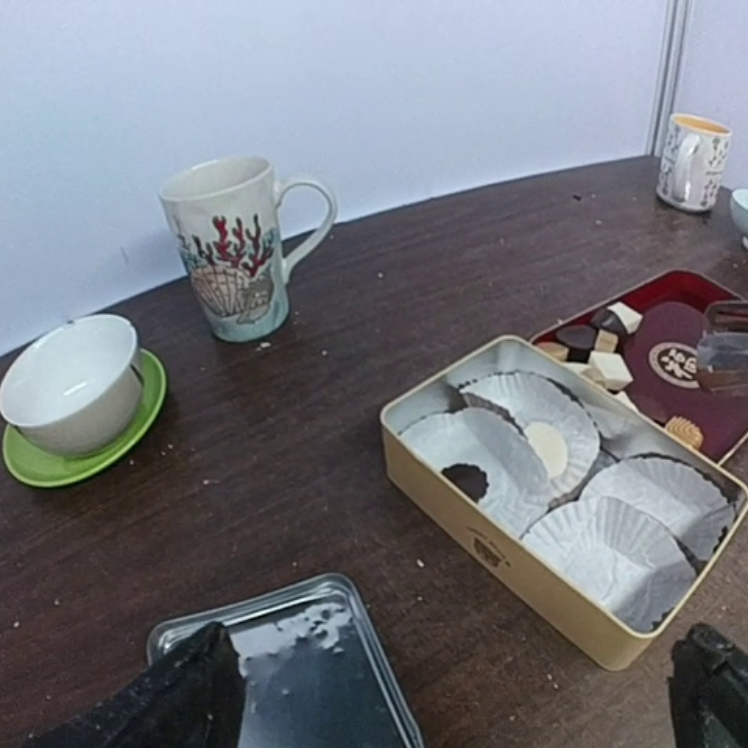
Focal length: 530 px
- Shifting the gripper to the camera's left: is that moving closer to the patterned mug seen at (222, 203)?
- Yes
- Hooking the patterned mug and towing it rightward across the picture would take it which way, away from the centre or toward the centre?
- Toward the centre
